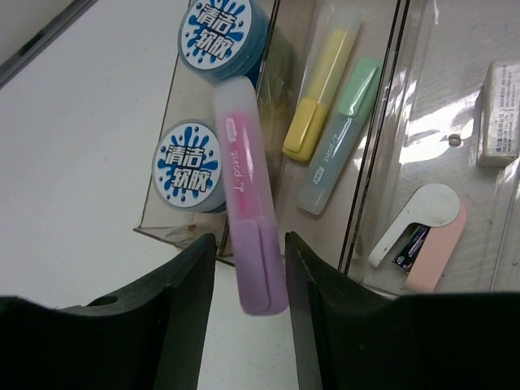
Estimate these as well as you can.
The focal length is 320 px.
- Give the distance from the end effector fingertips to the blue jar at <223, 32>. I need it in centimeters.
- 14.7 cm
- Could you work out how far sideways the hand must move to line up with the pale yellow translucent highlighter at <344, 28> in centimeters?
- right: 7.1 cm
